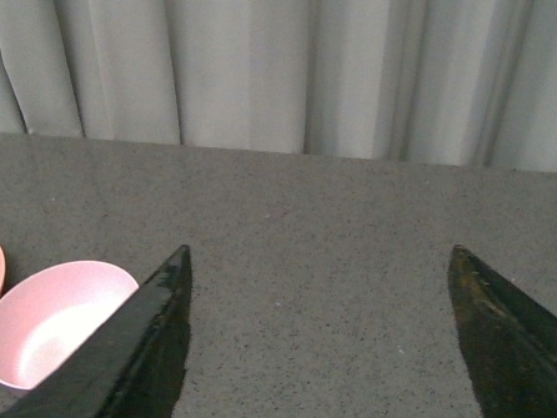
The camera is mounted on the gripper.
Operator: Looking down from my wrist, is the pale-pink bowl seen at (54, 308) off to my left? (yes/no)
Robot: Yes.
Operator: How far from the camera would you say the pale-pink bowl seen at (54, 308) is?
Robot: Around 437 millimetres.
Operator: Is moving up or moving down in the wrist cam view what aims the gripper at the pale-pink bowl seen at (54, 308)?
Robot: Down.
